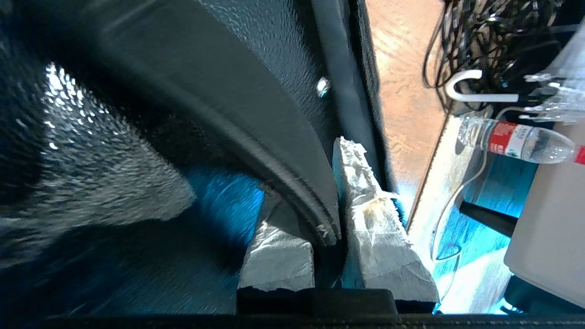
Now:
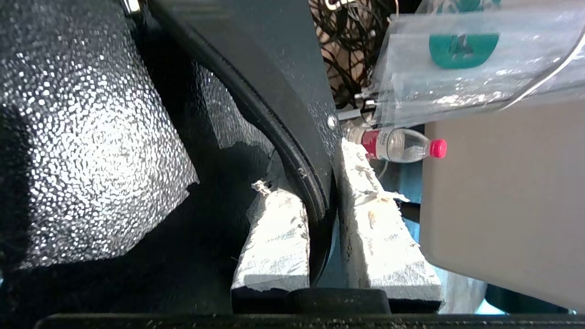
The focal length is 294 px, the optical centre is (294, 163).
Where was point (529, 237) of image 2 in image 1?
out of view
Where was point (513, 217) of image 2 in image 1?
out of view
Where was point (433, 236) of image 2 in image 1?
[549, 247]
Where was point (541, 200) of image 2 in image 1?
out of view
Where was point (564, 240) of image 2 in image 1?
out of view
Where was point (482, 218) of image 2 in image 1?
out of view
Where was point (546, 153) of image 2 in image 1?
out of view
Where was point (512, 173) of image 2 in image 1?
out of view
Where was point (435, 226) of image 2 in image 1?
[555, 238]
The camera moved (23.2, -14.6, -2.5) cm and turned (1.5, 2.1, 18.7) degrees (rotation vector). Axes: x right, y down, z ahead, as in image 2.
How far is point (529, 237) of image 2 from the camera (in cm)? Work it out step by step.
Match in image 1: out of view, so can't triangulate
Depth ≈ 51.0 cm
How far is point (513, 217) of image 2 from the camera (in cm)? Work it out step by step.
Match in image 1: out of view, so can't triangulate
Depth ≈ 52.8 cm
